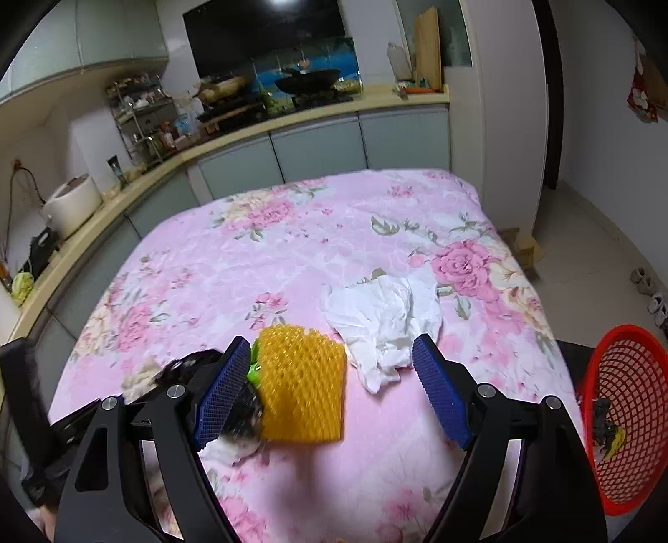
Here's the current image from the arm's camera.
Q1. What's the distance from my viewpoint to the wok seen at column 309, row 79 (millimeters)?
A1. about 874 mm

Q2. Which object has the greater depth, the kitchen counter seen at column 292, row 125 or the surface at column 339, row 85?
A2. the surface at column 339, row 85

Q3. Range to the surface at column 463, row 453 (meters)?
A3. about 0.112 m

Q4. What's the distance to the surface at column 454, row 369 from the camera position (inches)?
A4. about 3.4 in

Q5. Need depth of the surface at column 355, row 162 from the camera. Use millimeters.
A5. about 988 mm

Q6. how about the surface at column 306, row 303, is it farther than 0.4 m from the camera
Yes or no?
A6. no

